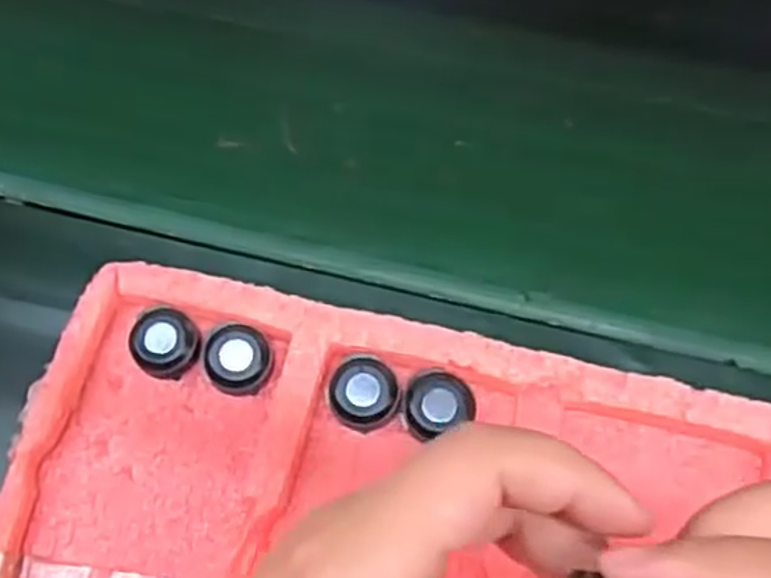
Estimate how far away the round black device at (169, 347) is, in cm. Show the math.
Endpoints: (164, 306), (164, 379)
Real span ≈ 3.1 cm
Span in pixels = 379 − 306 = 73 px
Focal length ≈ 900 px
Distance = focal length × real span ÷ span in pixels = 900 × 3.1 ÷ 73 = 38.2 cm
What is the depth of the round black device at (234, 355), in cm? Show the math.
Endpoints: (237, 323), (237, 395)
Real span ≈ 3.0 cm
Span in pixels = 395 − 323 = 72 px
Distance = focal length × real span ÷ span in pixels = 900 × 3.0 ÷ 72 = 37.5 cm
